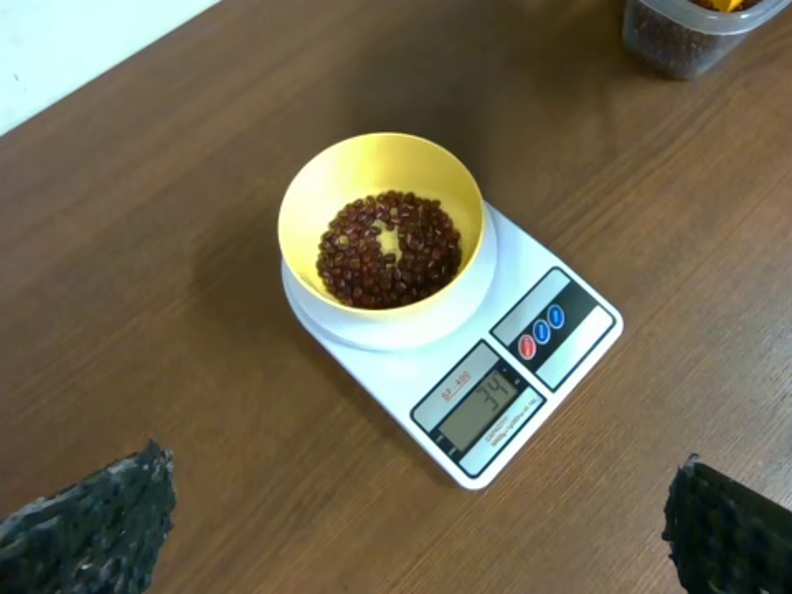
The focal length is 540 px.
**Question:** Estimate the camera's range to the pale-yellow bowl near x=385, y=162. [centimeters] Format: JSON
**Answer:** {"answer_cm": 34.8}

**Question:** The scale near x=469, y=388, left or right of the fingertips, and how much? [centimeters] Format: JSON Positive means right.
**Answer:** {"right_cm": 2.6}

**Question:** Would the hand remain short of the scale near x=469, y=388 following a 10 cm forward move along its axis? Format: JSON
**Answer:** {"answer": true}

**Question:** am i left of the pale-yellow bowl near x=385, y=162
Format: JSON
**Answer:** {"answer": false}

